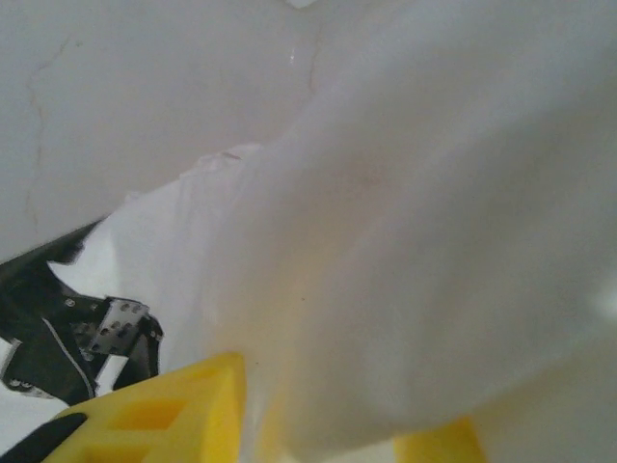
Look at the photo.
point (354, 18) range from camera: 18.9 in
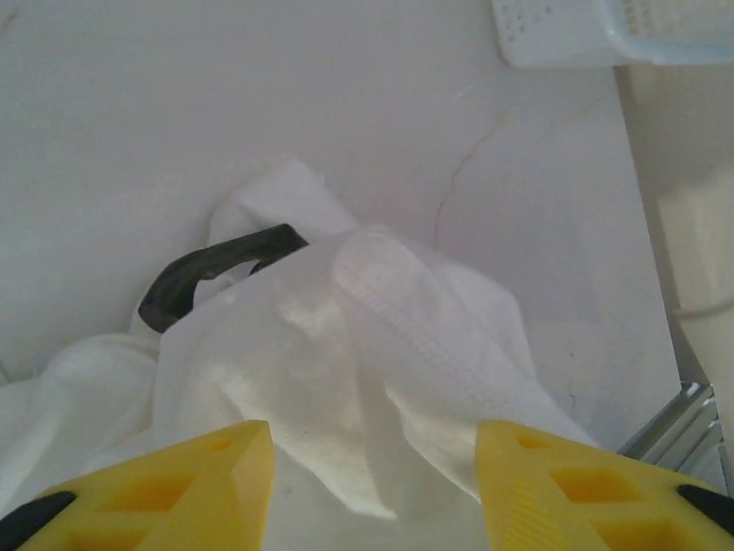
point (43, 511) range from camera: 2.4 in
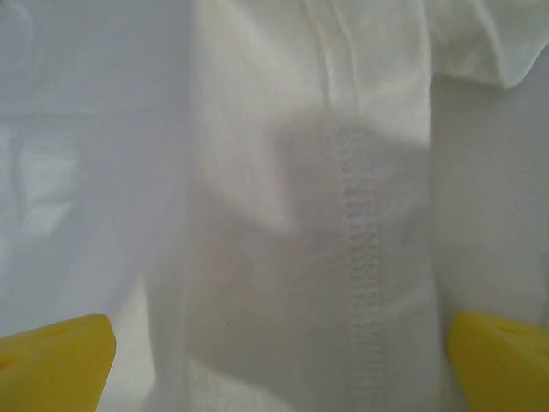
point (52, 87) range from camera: 8.0 in
